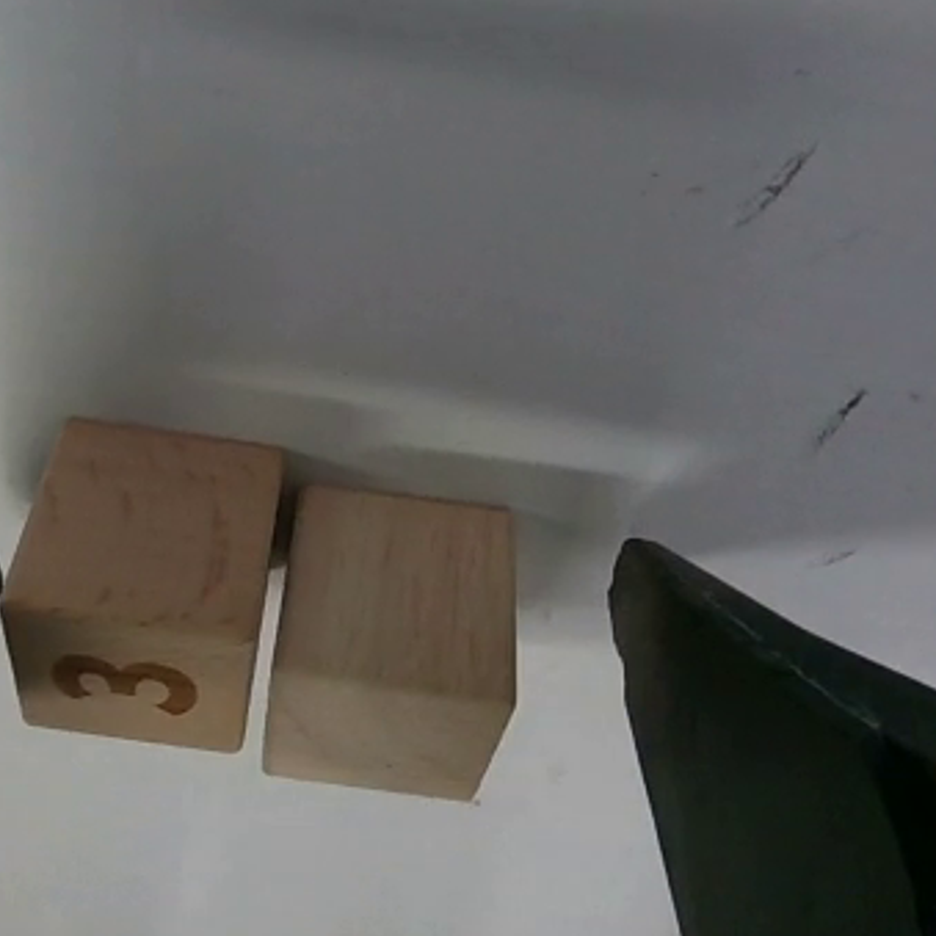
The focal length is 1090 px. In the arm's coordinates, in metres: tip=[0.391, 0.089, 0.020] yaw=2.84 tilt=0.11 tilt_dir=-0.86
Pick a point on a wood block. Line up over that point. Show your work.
Wood block: pixel (390, 694)
Spot straight below the gripper: (297, 560)
Error right in the image ≈ 0.014 m
Error up in the image ≈ 0.006 m, ignoring height (the point only appears below the landing spot because of the viewpoint)
Image right, in the arm's axes = (cos(yaw), sin(yaw)) = (cos(2.84), sin(2.84)) = (-0.955, 0.297)
Image up, in the arm's axes = (-sin(yaw), cos(yaw)) = (-0.297, -0.955)
Move = error right × image right + error up × image up = 0.014 × (-0.955, 0.297) + 0.006 × (-0.297, -0.955) = (-0.015, -0.002) m
New position = tip + move = (0.391, 0.089) + (-0.015, -0.002) = (0.376, 0.087) m
Length of the move = √((-0.015)² + (-0.002)²) = 0.015 m
Lined up before the move (within 0.02 m)? 0.015 < 0.02, so yes
